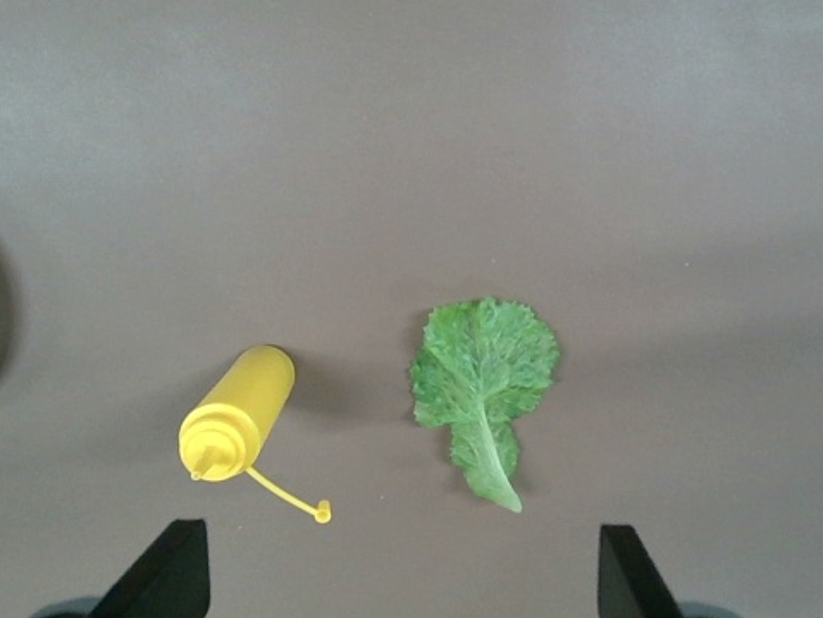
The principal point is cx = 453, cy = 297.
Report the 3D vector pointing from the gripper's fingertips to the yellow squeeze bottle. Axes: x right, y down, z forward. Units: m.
(-0.122, 0.020, 0.216)
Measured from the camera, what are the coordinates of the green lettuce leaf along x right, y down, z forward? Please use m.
(0.022, 0.058, 0.521)
